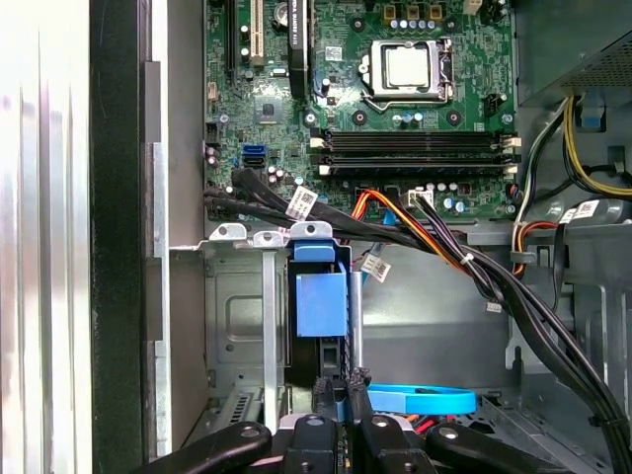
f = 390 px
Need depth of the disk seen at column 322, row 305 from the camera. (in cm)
I'd estimate 16.1 centimeters.
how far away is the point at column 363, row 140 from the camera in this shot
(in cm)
Approximately 29.5 centimeters.
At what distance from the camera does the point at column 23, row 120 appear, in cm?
That's 31.2 centimeters.
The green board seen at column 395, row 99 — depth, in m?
Somewhere near 0.305 meters.
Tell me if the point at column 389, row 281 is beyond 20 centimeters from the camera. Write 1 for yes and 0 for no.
1
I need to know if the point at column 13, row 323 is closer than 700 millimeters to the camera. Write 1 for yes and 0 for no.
1
